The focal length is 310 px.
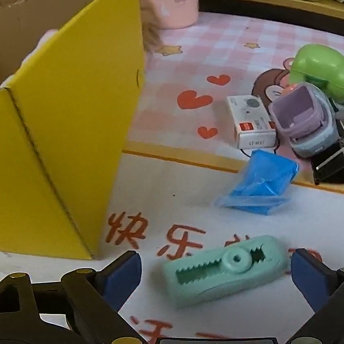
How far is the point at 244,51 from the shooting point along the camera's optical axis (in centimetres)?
35.9

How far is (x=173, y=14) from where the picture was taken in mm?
409

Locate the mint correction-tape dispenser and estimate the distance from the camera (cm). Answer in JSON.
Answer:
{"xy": [225, 270], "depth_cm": 15.0}

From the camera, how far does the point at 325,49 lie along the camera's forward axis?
0.708 feet

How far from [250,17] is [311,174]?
0.40 meters

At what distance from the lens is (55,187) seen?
129 mm

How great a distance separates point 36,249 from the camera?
172 mm

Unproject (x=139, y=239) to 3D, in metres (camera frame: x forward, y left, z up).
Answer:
(0.185, 0.021, -0.041)

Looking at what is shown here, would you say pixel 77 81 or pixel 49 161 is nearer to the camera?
pixel 49 161

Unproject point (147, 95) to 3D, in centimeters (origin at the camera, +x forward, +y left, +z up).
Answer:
(29.5, 2.6, 7.4)

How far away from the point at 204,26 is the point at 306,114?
1.006 feet

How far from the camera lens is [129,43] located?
9.43 inches

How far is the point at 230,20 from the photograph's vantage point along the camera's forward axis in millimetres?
447

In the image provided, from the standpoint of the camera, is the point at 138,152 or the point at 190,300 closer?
the point at 190,300

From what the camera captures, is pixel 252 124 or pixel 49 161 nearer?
pixel 49 161

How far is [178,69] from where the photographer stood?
331 mm

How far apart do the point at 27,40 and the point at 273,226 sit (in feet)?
0.97

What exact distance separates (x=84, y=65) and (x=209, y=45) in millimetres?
263
